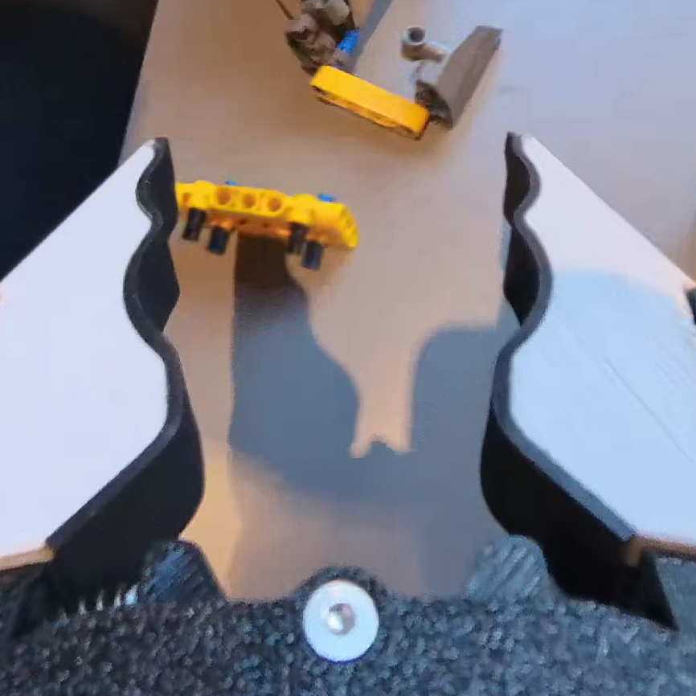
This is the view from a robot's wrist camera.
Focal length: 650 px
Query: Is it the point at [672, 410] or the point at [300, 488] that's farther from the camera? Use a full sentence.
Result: Looking at the point at [672, 410] and the point at [300, 488], the one further back is the point at [300, 488].
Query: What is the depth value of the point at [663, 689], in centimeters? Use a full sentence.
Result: From where the picture was taken, the point at [663, 689] is about 5.5 cm away.
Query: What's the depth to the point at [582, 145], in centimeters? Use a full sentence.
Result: The point at [582, 145] has a depth from the camera of 18.8 cm.
